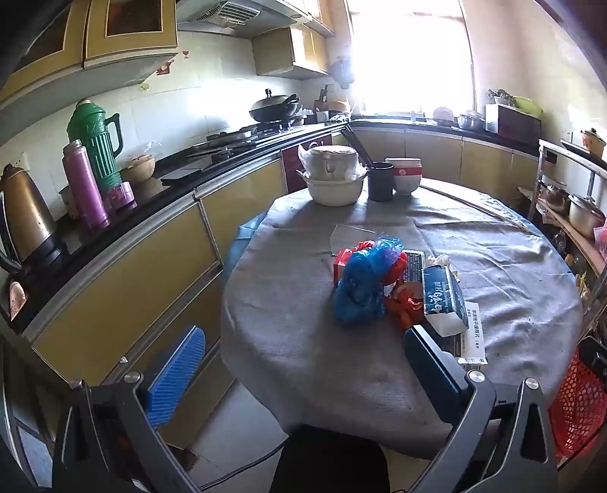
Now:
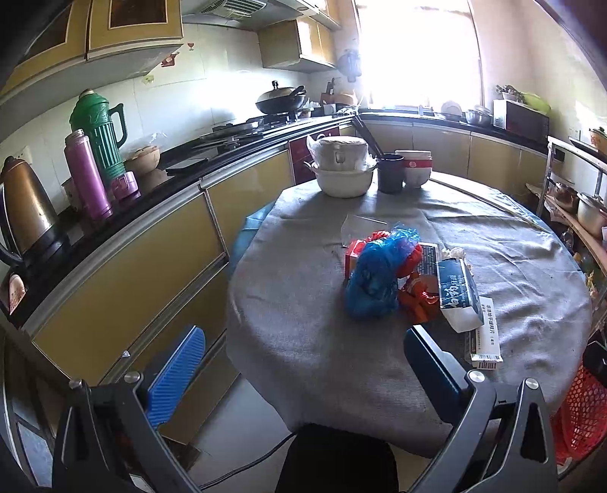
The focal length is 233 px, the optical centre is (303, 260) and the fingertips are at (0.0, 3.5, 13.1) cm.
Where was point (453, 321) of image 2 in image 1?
[437, 326]
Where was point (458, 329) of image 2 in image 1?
[442, 334]
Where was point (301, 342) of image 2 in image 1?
[292, 348]
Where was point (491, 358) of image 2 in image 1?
[475, 361]
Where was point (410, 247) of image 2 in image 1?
[394, 256]
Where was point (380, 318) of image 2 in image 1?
[366, 324]
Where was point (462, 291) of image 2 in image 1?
[446, 297]
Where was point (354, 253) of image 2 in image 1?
[341, 262]
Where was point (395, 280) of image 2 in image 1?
[381, 287]
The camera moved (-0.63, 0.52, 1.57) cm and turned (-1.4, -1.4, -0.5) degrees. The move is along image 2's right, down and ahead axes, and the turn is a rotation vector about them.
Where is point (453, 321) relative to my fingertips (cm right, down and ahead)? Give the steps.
Match in image 1: (437, 326)
Lens distortion: too large to triangulate
Estimated depth ≈ 22.8 cm
Right of the camera ≈ 17.8 cm
Down from the camera ≈ 7.2 cm
From the fingertips = (right, down, depth) - fingertips = (17.8, 7.2, 22.8) - (0.0, 3.5, 13.1) = (17.8, 3.7, 9.7) cm
Between the fingers? no
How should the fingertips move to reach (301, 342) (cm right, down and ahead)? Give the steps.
Match in image 1: (292, 348)
Lens distortion: small
Corrected for the turn = (292, 348) rotated by (1.4, 1.4, 0.5) degrees = (297, 341)
Shift in x = 297 - 301 = -4 px, too small to triangulate
Estimated depth ≈ 27.9 cm
Right of the camera ≈ -0.2 cm
Down from the camera ≈ 10.2 cm
From the fingertips = (right, down, depth) - fingertips = (-0.2, 10.2, 27.9) - (0.0, 3.5, 13.1) = (-0.2, 6.7, 14.8) cm
Between the fingers? no
